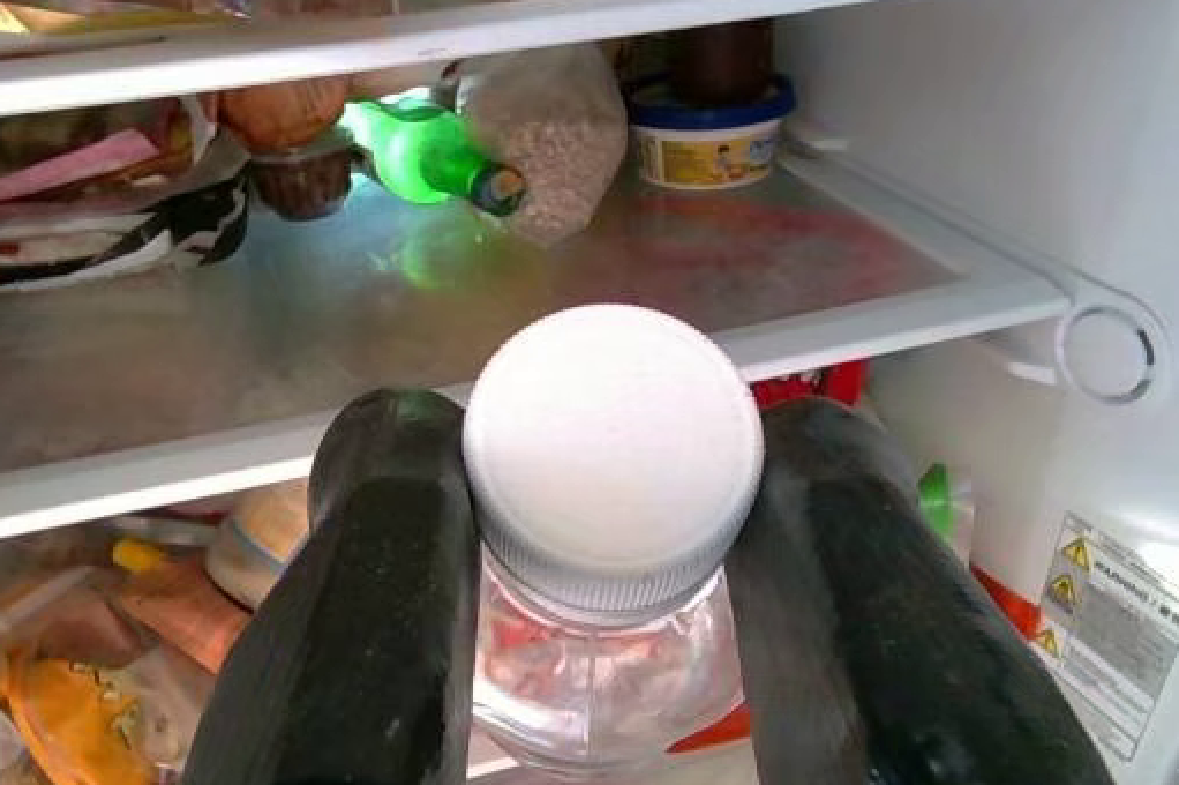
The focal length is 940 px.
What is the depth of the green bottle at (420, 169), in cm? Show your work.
Real size: about 6.3 cm
Opposite edges: (397, 195), (463, 124)
Size in the image = sqrt((463 - 397)^2 + (195 - 124)^2) = 97 px
Distance from the camera = focal length * real size / size in the image = 940 * 6.3 / 97 = 61.1 cm
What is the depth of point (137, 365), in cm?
44.8
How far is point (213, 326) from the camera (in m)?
0.48
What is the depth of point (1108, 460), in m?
0.43
